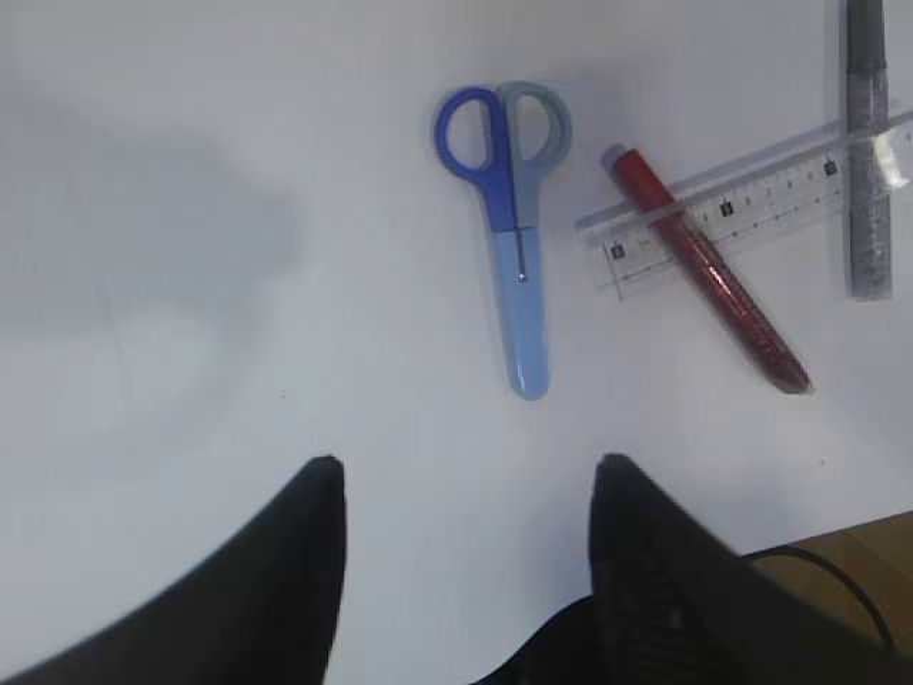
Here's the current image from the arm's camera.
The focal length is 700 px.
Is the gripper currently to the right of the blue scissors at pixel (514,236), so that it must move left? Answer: no
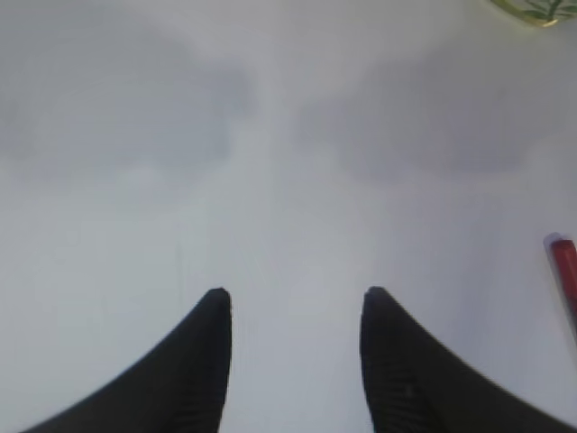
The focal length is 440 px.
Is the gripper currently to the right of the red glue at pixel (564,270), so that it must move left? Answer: no
